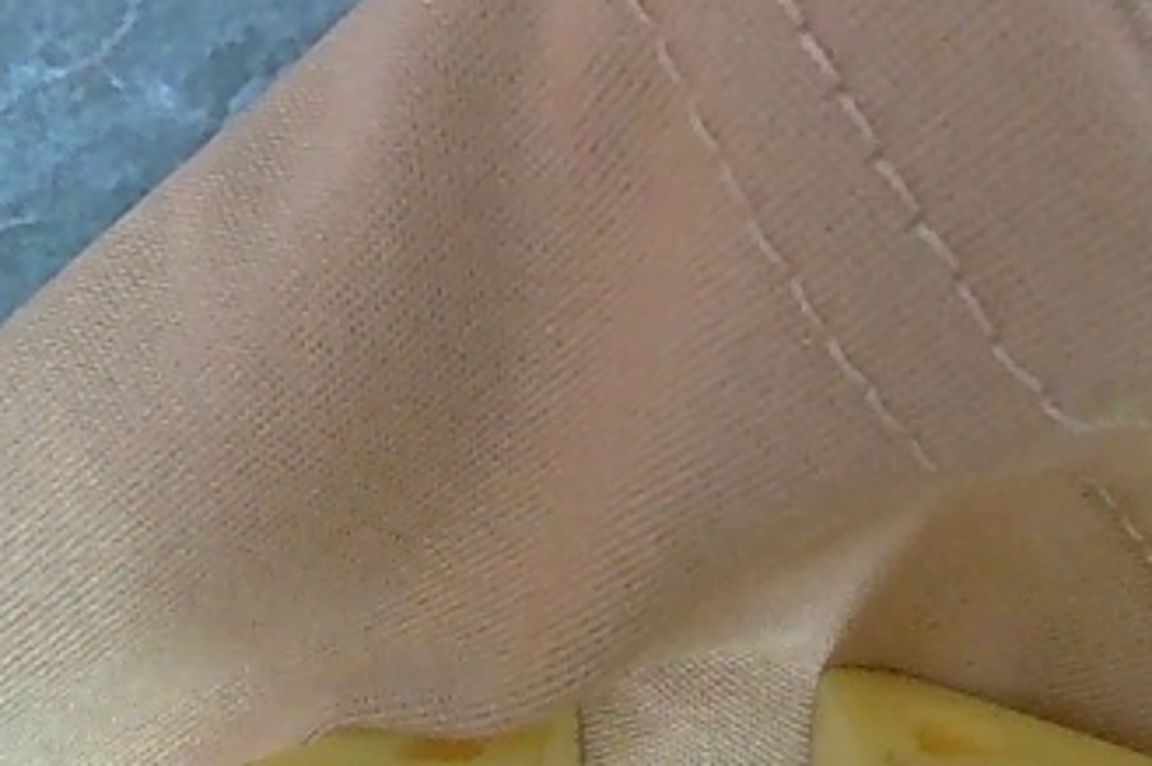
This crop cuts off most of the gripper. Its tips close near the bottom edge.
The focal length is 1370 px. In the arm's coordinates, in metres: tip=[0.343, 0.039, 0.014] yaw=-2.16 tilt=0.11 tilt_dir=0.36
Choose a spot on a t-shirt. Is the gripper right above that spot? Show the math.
T-shirt: at (793, 264)
Where the gripper would land: (706, 730)
Offset right in the picture: about 0.005 m
Offset up in the picture: about 0.038 m
Picture right, in the arm's axes = (cos(yaw), sin(yaw)) = (cos(-2.16), sin(-2.16)) = (-0.556, -0.831)
Picture up, in the arm's axes = (-sin(yaw), cos(yaw)) = (0.831, -0.556)
Move = offset right * picture right + offset up * picture up = 0.005 * (-0.556, -0.831) + 0.038 * (0.831, -0.556) = (0.029, -0.025) m
New position = tip + move = (0.343, 0.039) + (0.029, -0.025) = (0.372, 0.014) m
Length of the move = sqrt(0.029^2 + (-0.025)^2) = 0.038 m
Lined up (within 0.02 m)? 0.038 >= 0.02, so no
